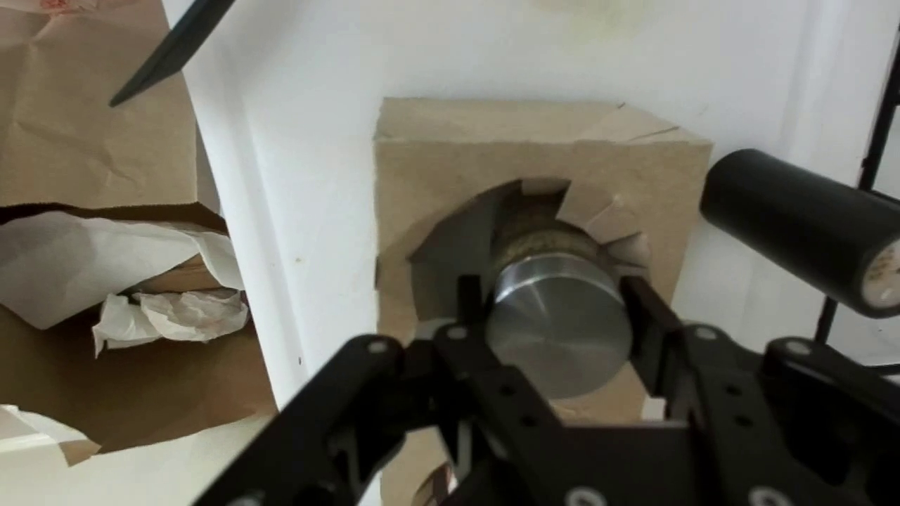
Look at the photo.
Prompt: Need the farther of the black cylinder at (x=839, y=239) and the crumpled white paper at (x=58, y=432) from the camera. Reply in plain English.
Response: Farther: the crumpled white paper

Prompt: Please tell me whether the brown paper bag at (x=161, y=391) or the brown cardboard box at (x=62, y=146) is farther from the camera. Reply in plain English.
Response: the brown paper bag

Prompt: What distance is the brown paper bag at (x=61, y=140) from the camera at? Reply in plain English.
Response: The depth is 35.3 centimeters.

